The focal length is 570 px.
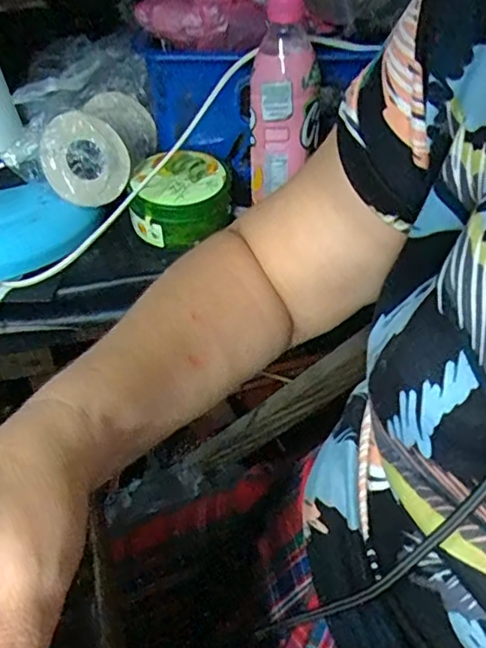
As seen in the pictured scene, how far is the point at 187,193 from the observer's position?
0.554 meters

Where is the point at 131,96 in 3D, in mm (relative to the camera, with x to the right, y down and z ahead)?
(-119, -242, 615)

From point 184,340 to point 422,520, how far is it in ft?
0.455

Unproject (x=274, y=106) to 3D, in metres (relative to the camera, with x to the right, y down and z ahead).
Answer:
(0.026, -0.187, 0.500)

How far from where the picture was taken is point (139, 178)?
0.562 m

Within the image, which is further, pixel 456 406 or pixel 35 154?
pixel 35 154

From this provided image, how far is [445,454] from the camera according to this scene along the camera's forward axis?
0.222 meters

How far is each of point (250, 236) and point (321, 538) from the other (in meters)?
0.176

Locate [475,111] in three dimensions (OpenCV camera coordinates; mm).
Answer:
(84, -77, 214)

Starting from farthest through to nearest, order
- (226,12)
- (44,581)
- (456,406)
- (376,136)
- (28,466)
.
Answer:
1. (226,12)
2. (376,136)
3. (456,406)
4. (28,466)
5. (44,581)

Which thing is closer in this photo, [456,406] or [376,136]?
[456,406]

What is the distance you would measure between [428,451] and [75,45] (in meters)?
0.653

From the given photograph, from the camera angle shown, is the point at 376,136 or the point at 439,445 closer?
the point at 439,445

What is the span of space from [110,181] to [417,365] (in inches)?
15.70

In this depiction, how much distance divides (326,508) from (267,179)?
34.6 centimetres

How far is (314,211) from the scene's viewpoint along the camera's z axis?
0.303 meters

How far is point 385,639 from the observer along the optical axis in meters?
0.238

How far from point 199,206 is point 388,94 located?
32.0 centimetres

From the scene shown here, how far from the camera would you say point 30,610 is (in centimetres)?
15.2

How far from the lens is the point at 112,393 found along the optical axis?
0.233 metres

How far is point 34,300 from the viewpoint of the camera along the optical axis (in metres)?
0.531

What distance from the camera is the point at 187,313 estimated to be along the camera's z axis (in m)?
0.299

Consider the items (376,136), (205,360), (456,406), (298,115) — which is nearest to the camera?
(456,406)
